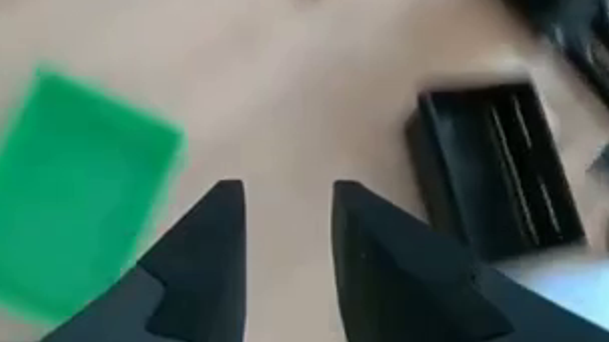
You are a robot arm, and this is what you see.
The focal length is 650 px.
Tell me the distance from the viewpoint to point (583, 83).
73.8 cm

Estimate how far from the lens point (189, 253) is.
8.0 cm

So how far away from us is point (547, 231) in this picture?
59.9 cm

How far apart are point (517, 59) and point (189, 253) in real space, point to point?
68.6 cm

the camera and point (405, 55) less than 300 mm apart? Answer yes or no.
no

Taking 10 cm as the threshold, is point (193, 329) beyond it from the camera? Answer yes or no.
no

